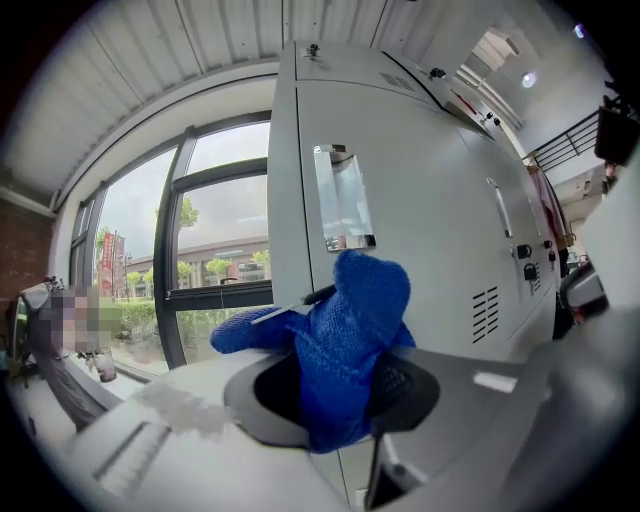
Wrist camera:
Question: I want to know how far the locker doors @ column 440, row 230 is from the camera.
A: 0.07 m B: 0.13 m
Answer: B

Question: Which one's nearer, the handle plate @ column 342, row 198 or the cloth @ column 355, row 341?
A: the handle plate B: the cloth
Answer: B

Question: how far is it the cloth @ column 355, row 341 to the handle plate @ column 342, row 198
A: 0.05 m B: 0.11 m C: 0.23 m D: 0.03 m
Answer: B

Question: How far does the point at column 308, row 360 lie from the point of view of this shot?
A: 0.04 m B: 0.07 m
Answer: B

